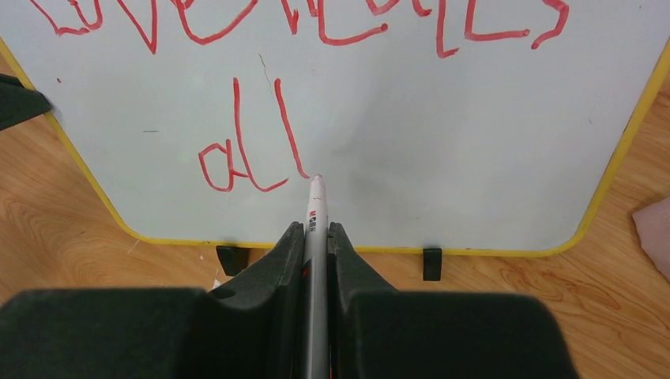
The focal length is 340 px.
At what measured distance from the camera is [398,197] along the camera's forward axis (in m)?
0.221

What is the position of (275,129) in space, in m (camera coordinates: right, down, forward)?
(-0.034, -0.035, 0.203)

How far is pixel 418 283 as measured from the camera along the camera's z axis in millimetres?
271

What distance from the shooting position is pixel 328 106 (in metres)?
0.188

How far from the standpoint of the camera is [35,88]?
209mm

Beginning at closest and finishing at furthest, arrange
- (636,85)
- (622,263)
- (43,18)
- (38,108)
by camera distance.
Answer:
(636,85)
(43,18)
(38,108)
(622,263)

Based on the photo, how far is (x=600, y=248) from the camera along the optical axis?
0.838 feet

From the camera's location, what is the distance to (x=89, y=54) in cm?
19.0

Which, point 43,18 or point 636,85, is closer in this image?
point 636,85

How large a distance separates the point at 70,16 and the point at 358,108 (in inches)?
6.29

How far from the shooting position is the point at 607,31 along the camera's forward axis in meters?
0.147

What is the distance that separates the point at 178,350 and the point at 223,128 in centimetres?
18.8

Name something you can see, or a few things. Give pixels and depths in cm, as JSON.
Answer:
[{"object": "marker", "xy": [316, 207], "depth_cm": 15.6}, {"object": "board", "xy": [442, 134], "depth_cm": 18.9}]

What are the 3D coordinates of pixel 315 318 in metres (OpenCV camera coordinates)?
(-0.004, 0.036, 0.092)

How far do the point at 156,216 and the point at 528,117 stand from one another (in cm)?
26.4

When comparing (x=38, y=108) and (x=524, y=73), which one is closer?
(x=524, y=73)

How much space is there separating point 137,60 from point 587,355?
0.352 metres

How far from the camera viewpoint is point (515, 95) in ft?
0.555
